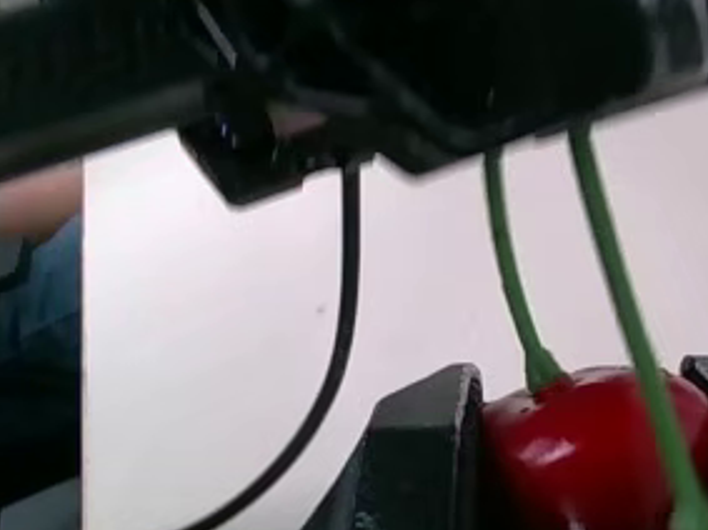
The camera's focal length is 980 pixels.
How much distance lies between the cherry @ x=586, y=463 and the spot at pixel x=271, y=83, point to point, in mm? Answer in JSON. -> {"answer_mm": 39}
For the spot at pixel x=221, y=141 and the spot at pixel x=556, y=123, how much farther from the camera is the first, in mm? Answer in JSON. -> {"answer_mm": 61}
Of the two, the spot at pixel x=271, y=83 and the spot at pixel x=151, y=403, which one is farther back? Answer in JSON. -> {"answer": "spot at pixel x=151, y=403"}
is the cherry @ x=586, y=463 nearer to camera compared to the spot at pixel x=26, y=146
Answer in JSON. -> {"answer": true}
Please tell me whether the spot at pixel x=86, y=1 or the spot at pixel x=381, y=471 is farther from the camera. Answer in JSON. -> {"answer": "spot at pixel x=86, y=1"}
